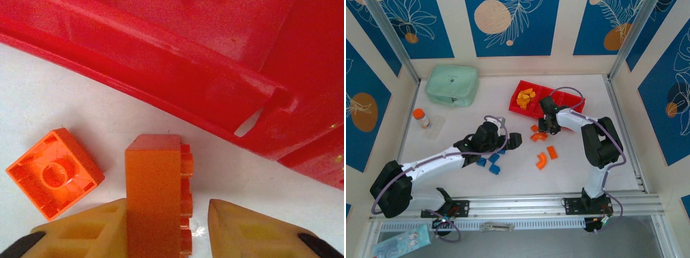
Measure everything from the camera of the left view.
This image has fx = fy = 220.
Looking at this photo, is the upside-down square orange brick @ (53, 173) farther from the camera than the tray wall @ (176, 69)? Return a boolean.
true
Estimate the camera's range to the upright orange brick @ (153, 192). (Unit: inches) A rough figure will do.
3in
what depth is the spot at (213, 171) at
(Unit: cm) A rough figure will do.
11cm
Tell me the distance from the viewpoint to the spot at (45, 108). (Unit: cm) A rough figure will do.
11cm
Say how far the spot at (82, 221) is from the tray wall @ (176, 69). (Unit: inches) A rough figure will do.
2in
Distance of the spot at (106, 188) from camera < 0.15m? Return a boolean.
true
